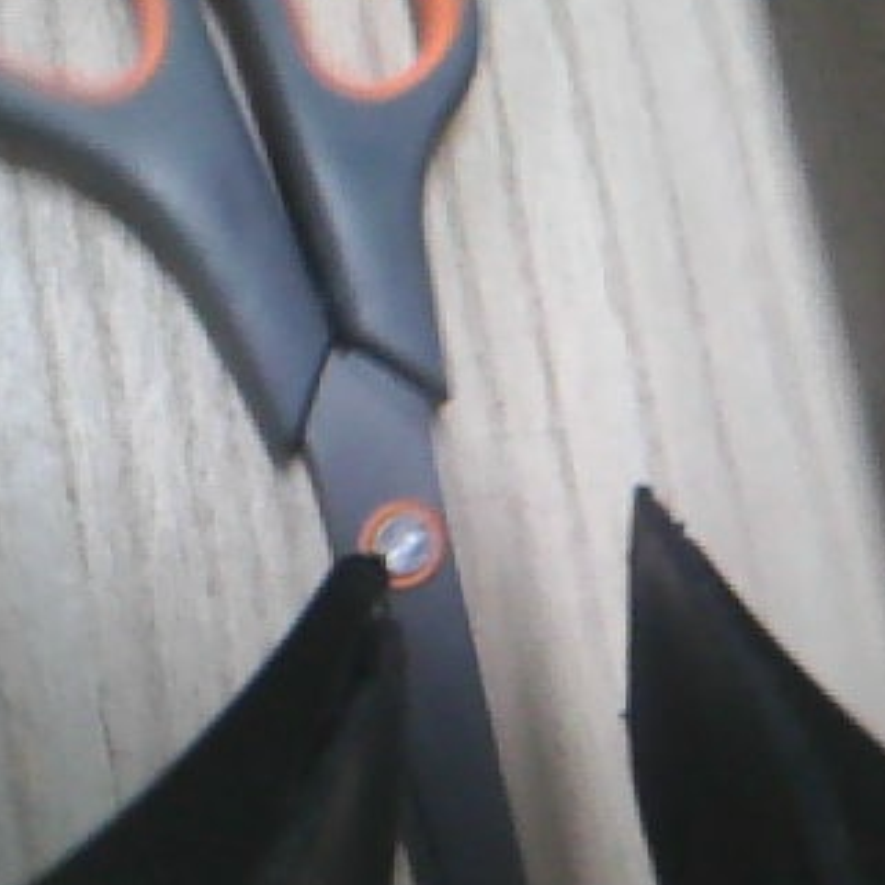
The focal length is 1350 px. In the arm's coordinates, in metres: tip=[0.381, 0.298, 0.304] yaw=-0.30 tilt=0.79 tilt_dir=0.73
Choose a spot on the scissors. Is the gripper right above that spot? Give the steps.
Scissors: pixel (296, 249)
Where the gripper would land: (301, 672)
Offset right in the image ≈ -0.002 m
Offset up in the image ≈ 0.055 m
Image right, in the arm's axes = (cos(yaw), sin(yaw)) = (cos(-0.30), sin(-0.30)) = (0.955, -0.296)
Image up, in the arm's axes = (-sin(yaw), cos(yaw)) = (0.296, 0.955)
Move = offset right × image right + offset up × image up = -0.002 × (0.955, -0.296) + 0.055 × (0.296, 0.955) = (0.014, 0.053) m
New position = tip + move = (0.381, 0.298) + (0.014, 0.053) = (0.395, 0.351) m
Distance to move = √(0.014² + 0.053²) = 0.055 m
Lined up (within 0.02 m)? 0.055 ≥ 0.02, so no
